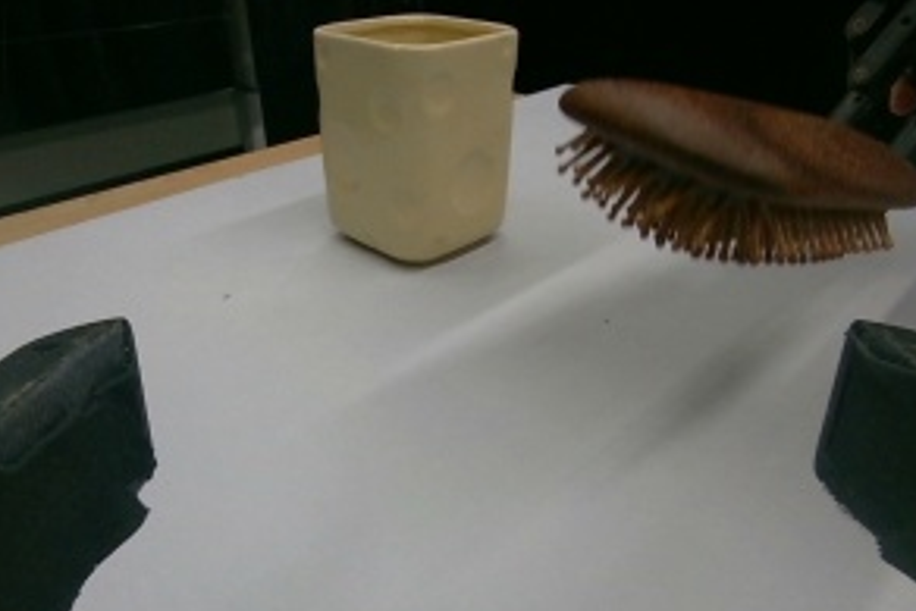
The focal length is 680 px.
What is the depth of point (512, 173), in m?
0.489
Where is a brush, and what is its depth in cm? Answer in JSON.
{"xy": [741, 180], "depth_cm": 20.1}
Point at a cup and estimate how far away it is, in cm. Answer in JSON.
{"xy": [415, 70], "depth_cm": 30.1}
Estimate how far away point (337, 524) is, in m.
0.219
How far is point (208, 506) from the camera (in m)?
0.224
